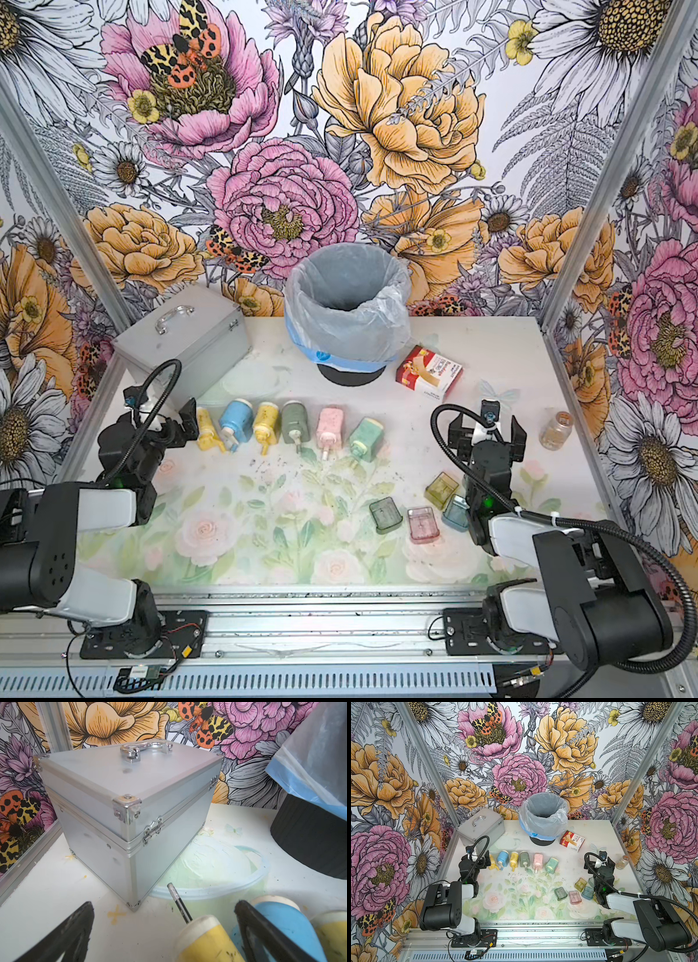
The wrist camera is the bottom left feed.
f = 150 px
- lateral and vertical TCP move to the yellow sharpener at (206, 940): Right by 1.2in; down by 1.4in
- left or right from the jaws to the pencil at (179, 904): Right
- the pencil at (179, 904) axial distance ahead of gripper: 1.5in
